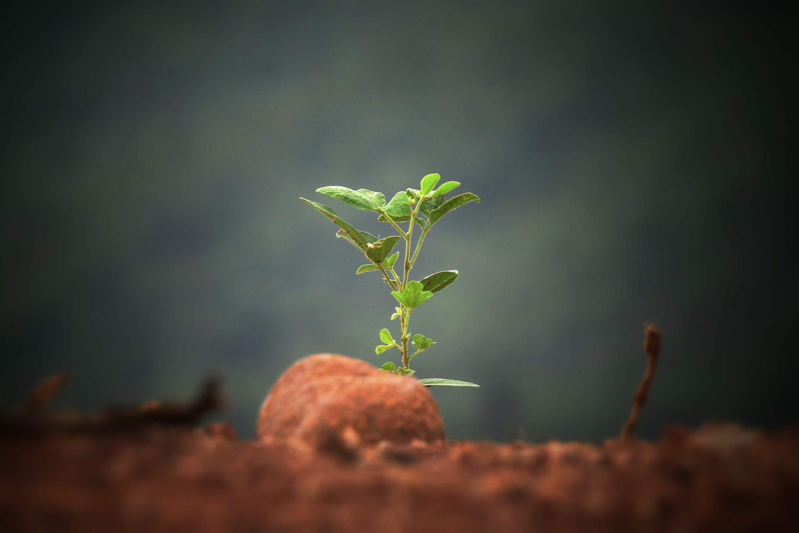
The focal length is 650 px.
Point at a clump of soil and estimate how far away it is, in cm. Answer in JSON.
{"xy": [348, 406], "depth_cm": 18.8}
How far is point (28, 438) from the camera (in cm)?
13.1
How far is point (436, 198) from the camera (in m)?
0.28
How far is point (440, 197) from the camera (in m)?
0.28
